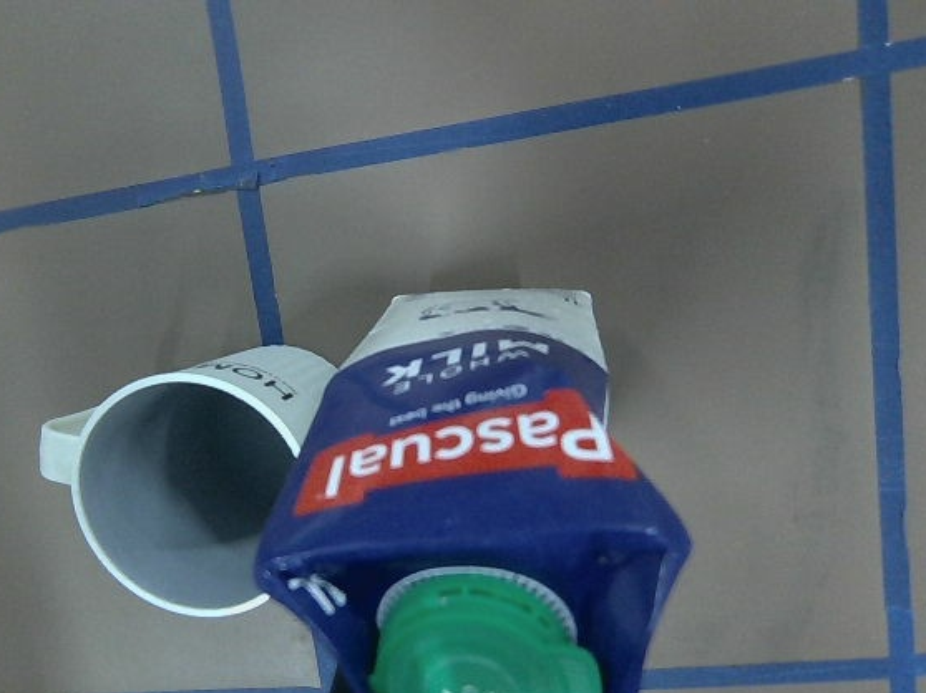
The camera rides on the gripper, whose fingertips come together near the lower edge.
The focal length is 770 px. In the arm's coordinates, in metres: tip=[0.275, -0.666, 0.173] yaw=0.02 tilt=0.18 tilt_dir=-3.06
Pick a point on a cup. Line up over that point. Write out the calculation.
Cup: at (176, 465)
Spot straight below the gripper: (463, 675)
Error right in the image ≈ -0.129 m
Error up in the image ≈ 0.015 m
Image right, in the arm's axes = (cos(yaw), sin(yaw)) = (cos(0.02), sin(0.02)) = (1.000, 0.020)
Image up, in the arm's axes = (-sin(yaw), cos(yaw)) = (-0.020, 1.000)
Move = error right × image right + error up × image up = -0.129 × (1.000, 0.020) + 0.015 × (-0.020, 1.000) = (-0.129, 0.012) m
Target = tip + move = (0.275, -0.666) + (-0.129, 0.012) = (0.146, -0.654) m
Distance to move = √((-0.129)² + 0.012²) = 0.130 m
Lined up already (within 0.02 m)? 0.130 ≥ 0.02, so no
